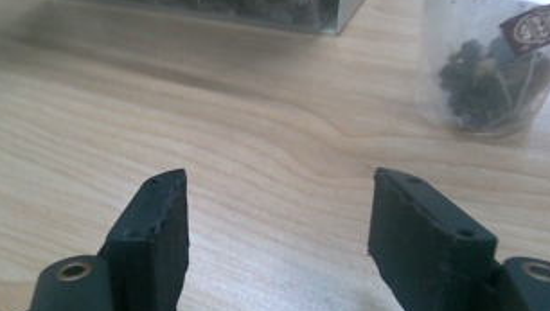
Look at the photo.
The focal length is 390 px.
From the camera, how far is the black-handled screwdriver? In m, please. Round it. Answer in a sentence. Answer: The camera can't see the black-handled screwdriver from here.
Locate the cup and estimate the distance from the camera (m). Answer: column 500, row 60, 0.15 m
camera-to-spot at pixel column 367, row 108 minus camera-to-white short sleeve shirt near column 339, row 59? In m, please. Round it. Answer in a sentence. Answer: The camera can't see the white short sleeve shirt from here.
